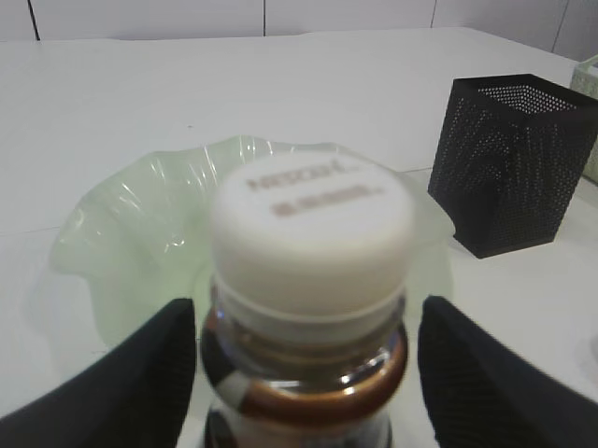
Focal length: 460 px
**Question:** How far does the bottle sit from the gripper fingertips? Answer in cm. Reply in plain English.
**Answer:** Roughly 5.5 cm.

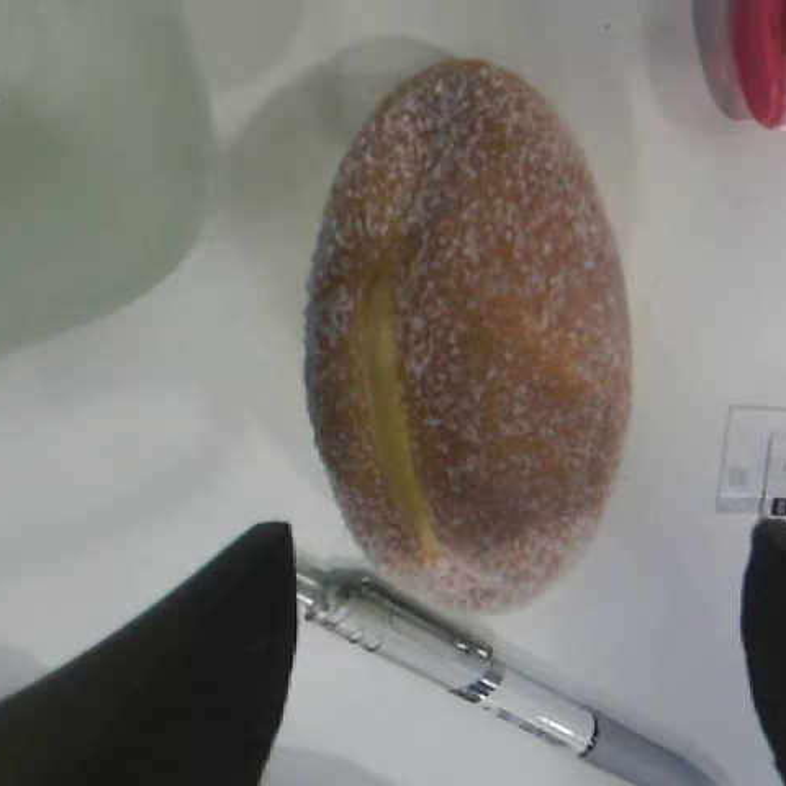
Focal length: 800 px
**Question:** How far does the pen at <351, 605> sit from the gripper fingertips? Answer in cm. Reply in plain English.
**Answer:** Roughly 9.0 cm.

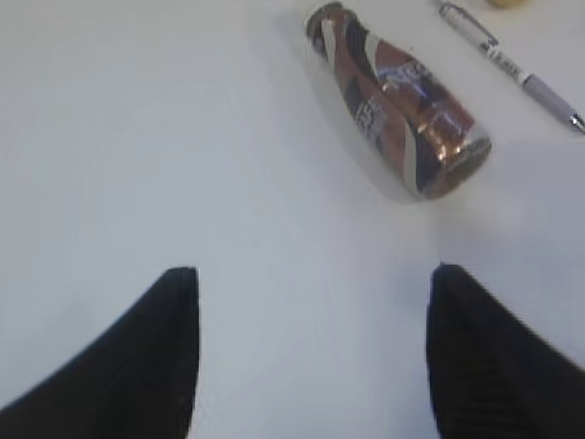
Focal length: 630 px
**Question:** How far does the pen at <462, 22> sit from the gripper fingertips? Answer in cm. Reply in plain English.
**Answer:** Roughly 38.5 cm.

